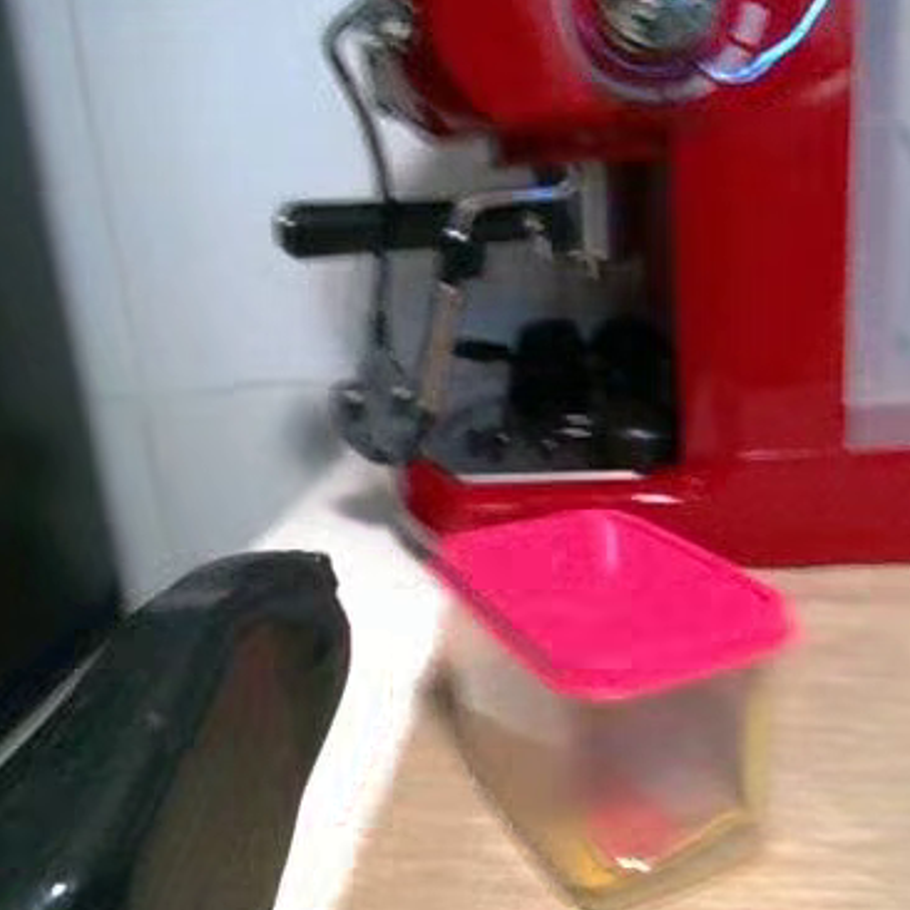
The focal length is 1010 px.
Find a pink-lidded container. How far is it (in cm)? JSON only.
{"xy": [610, 650], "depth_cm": 22.7}
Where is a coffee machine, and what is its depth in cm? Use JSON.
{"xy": [719, 73], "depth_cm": 37.6}
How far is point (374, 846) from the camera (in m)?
0.265
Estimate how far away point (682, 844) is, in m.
0.242
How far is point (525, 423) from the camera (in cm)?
53.9
